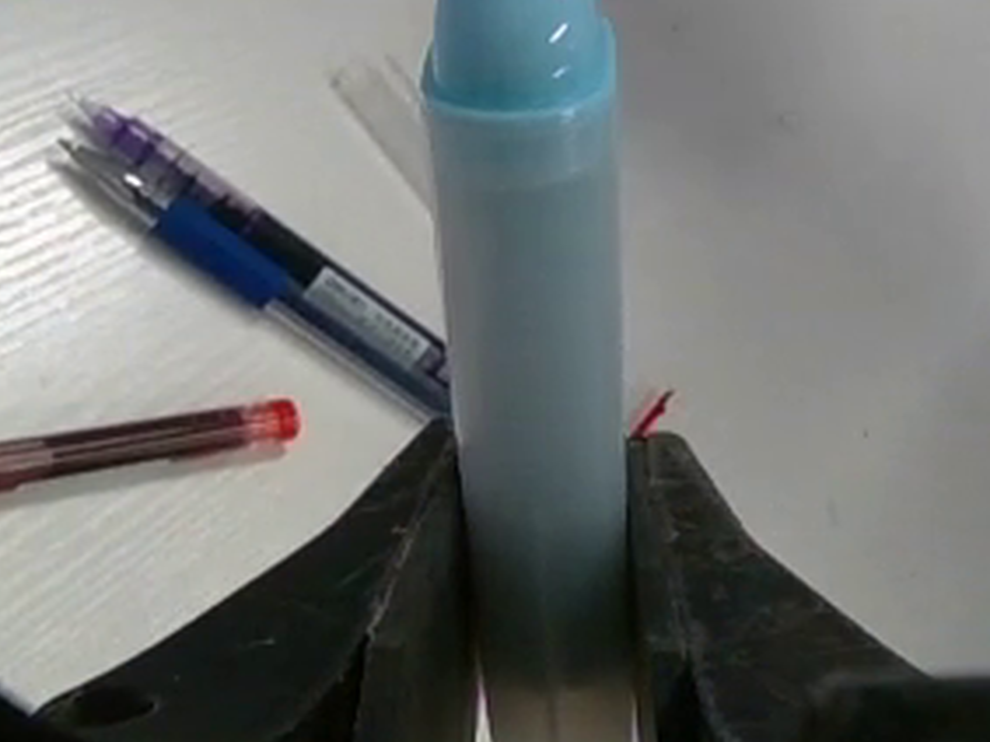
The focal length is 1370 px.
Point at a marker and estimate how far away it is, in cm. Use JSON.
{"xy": [529, 246], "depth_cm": 10.0}
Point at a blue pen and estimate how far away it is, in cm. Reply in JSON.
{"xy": [208, 236], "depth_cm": 29.1}
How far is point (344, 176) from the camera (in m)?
0.33
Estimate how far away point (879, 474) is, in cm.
39.5
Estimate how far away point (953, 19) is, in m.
0.51
